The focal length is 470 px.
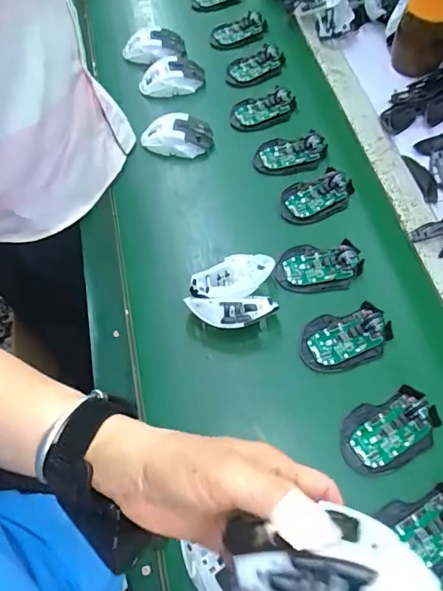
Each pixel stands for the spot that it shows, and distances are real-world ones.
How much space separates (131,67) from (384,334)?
69.9 cm

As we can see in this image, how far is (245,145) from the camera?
29.73 inches

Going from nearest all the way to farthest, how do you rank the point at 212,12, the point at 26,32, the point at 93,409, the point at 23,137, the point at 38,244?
1. the point at 93,409
2. the point at 26,32
3. the point at 23,137
4. the point at 38,244
5. the point at 212,12

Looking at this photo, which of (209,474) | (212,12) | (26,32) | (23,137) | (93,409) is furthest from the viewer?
(212,12)

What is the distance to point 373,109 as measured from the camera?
0.787 meters

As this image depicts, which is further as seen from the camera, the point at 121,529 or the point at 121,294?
the point at 121,294

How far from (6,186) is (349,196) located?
1.558 ft

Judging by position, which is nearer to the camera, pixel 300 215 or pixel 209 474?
pixel 209 474

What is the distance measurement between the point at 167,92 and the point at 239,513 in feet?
2.474

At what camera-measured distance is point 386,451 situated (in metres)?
0.512

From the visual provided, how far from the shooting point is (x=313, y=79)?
82.5cm

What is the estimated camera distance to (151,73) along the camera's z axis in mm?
813

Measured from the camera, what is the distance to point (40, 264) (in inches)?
27.12

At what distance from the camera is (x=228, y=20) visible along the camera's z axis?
932 millimetres

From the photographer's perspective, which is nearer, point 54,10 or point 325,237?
point 54,10

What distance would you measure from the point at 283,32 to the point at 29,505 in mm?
924

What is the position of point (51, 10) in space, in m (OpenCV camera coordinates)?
(-0.189, -0.317, 0.517)

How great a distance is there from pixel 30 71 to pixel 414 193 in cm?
53.7

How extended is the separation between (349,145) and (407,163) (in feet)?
0.307

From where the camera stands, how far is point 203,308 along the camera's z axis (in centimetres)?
56.2

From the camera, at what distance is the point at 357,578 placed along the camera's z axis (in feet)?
0.659

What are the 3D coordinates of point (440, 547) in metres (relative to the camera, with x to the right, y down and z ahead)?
(0.218, 0.251, 0.464)

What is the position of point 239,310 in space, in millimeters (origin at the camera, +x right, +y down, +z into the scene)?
(21, 18, 558)
